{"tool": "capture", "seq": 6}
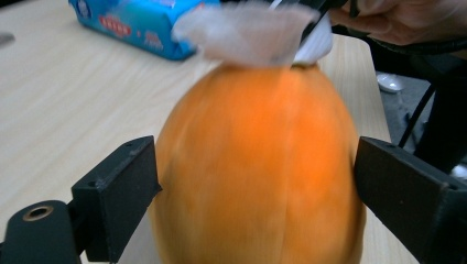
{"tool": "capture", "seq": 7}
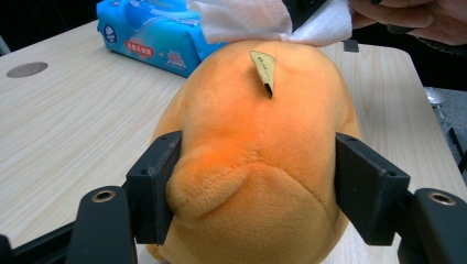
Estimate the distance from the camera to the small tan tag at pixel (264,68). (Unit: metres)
0.082 meters
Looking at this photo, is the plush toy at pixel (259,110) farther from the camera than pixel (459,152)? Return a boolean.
false
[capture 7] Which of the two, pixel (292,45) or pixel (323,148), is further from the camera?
pixel (292,45)
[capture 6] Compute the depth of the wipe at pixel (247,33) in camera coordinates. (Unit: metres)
0.099 meters
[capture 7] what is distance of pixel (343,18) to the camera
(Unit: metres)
0.124 meters
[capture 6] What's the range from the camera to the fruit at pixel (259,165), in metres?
0.077 meters
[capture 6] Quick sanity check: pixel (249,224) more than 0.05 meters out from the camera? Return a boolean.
true
